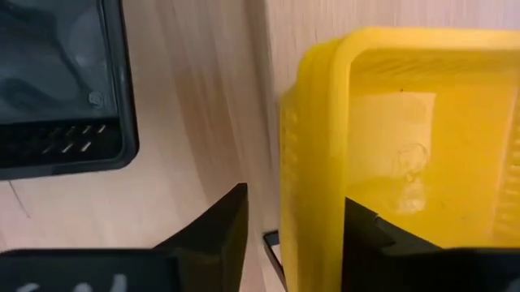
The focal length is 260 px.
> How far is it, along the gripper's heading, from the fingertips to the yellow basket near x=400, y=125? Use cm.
3.3
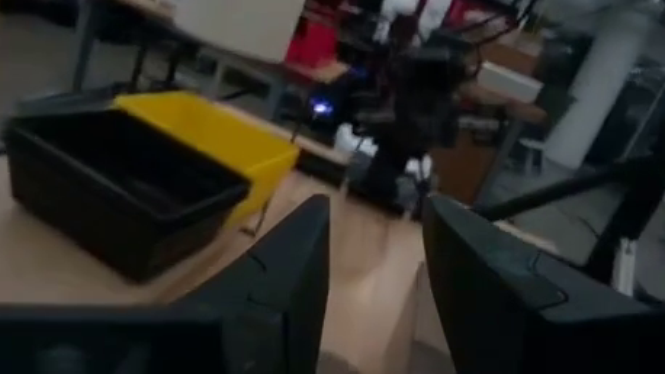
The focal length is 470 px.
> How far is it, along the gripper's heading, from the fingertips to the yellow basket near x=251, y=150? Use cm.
37.9
